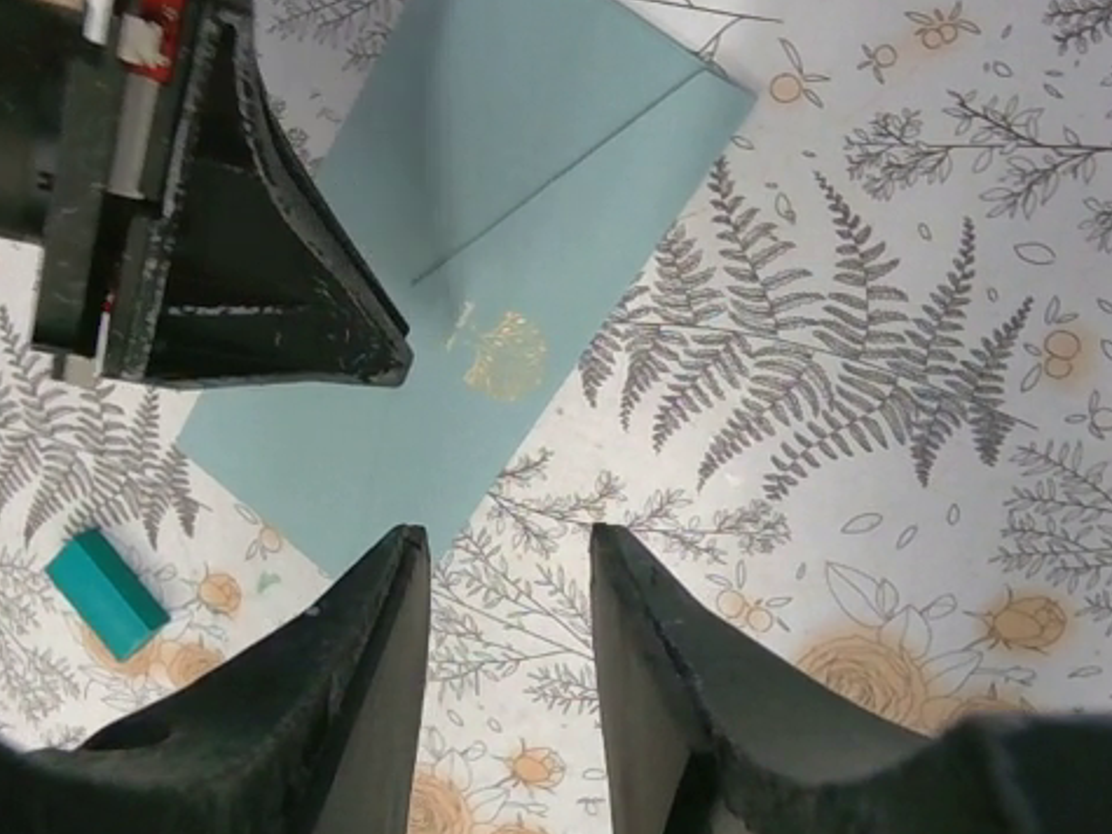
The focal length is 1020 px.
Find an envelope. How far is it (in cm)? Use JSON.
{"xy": [534, 134], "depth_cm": 31.8}
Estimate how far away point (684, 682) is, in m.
0.085
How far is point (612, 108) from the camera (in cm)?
30.8
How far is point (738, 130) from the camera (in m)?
0.298
